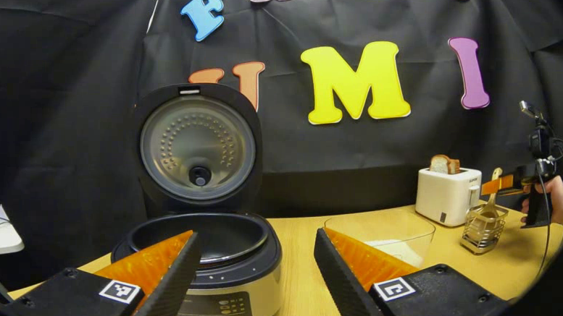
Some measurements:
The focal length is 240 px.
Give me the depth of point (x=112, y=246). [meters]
0.703 m.
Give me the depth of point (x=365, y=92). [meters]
0.651 m.
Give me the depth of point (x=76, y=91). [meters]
0.587 m.
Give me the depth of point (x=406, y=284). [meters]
0.070 m.
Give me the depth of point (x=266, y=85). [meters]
0.753 m.
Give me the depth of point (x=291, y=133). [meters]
0.728 m.
